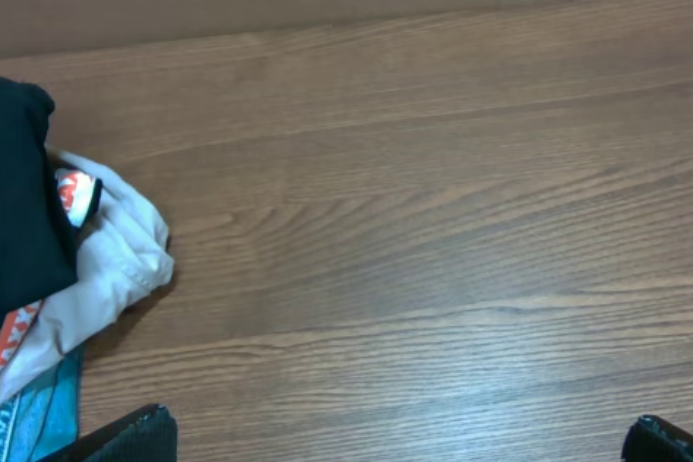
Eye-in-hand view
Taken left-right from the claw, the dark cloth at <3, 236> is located 22.4cm to the left.
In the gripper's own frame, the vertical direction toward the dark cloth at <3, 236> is down.
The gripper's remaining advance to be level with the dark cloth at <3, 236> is 17.2cm.
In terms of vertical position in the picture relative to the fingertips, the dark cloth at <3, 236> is further up.
